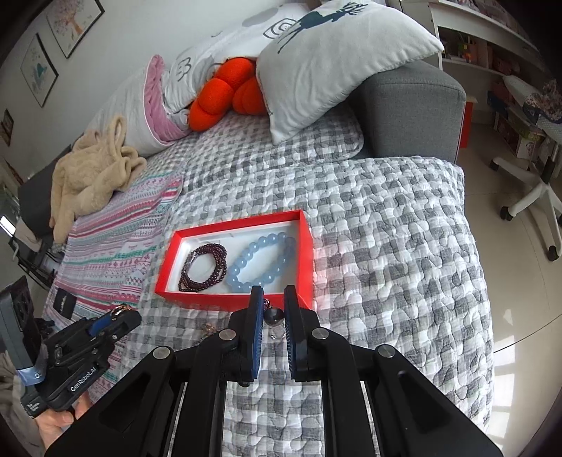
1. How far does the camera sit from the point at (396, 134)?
About 294 millimetres.
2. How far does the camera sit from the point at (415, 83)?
About 211 millimetres.
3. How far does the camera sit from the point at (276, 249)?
About 226 millimetres.
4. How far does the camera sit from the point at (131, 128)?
About 699 millimetres.
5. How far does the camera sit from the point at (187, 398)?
About 44 millimetres.
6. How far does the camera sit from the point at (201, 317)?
About 256 millimetres.
